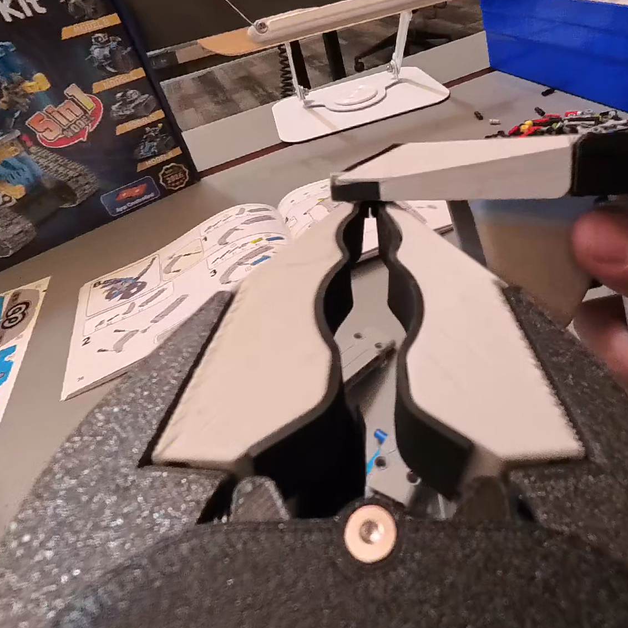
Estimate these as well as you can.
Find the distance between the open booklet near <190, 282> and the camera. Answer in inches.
Close to 14 in.
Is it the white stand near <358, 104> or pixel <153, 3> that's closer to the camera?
It looks like pixel <153, 3> is nearer.
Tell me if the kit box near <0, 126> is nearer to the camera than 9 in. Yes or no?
no
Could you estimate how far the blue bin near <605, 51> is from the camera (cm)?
Around 36 cm.
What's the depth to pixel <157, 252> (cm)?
Approximately 42 cm.
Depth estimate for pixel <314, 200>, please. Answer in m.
It's roughly 0.39 m from the lens.
